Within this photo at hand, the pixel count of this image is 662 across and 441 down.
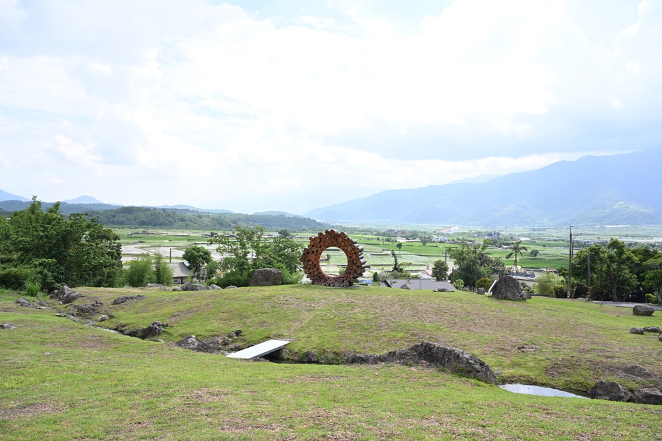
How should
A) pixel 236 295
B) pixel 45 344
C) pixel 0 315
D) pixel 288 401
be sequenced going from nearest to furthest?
pixel 288 401, pixel 45 344, pixel 0 315, pixel 236 295

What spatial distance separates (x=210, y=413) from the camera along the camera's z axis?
30.6 ft

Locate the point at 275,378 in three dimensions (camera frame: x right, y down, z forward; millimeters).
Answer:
(-1749, 4945, 12711)

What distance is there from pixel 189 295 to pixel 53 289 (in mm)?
15130

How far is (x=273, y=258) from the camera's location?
4447cm

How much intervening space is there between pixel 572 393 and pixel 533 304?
1488 cm

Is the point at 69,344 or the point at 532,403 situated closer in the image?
the point at 532,403

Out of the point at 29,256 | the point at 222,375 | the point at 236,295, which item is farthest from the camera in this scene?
the point at 29,256

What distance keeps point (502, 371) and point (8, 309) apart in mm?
26622

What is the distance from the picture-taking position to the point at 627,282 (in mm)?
45406

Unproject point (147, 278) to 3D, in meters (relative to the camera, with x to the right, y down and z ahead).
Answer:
(-19.26, 6.06, 42.78)

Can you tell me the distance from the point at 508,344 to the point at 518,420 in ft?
32.5

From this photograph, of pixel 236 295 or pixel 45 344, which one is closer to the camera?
pixel 45 344

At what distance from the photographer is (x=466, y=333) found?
64.6 feet

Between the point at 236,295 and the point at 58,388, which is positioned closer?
the point at 58,388

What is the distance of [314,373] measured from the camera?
13562mm

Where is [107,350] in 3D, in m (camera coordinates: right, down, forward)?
(-9.08, 5.27, 16.53)

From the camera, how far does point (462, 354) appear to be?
46.7 ft

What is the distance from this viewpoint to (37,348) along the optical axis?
1538 cm

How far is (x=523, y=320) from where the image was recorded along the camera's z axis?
22.5 meters

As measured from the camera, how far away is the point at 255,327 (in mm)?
20906

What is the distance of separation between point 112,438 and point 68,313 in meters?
21.9

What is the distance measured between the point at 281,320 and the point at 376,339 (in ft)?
18.3
